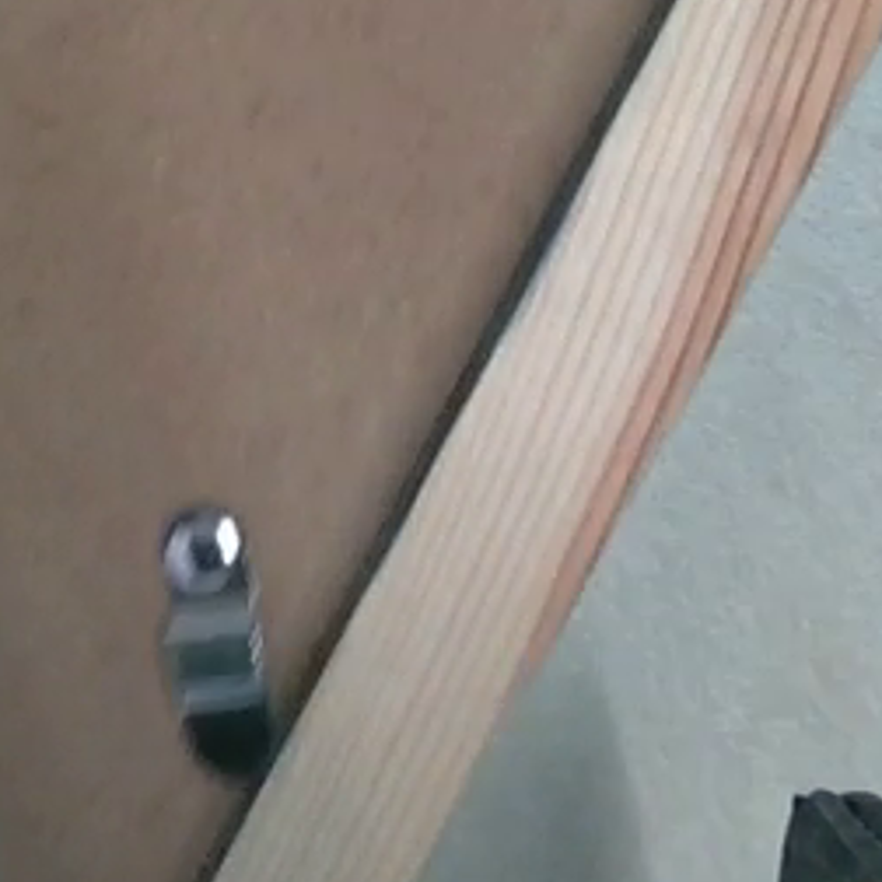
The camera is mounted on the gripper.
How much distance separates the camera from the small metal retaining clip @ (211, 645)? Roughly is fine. about 5in
